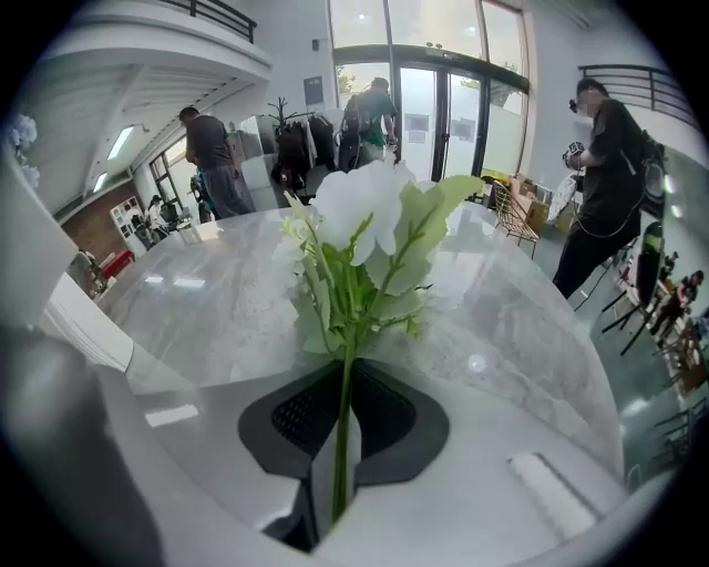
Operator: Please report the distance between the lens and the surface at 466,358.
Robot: About 4.6 in.
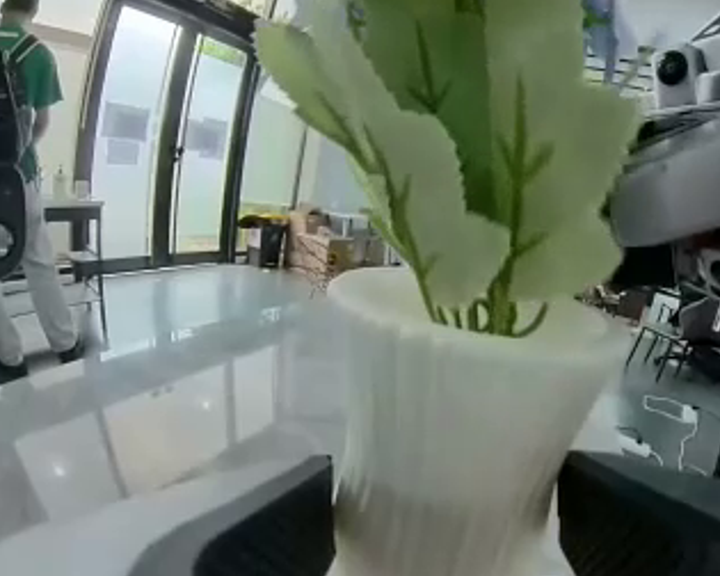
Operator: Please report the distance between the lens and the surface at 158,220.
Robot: About 125.4 in.
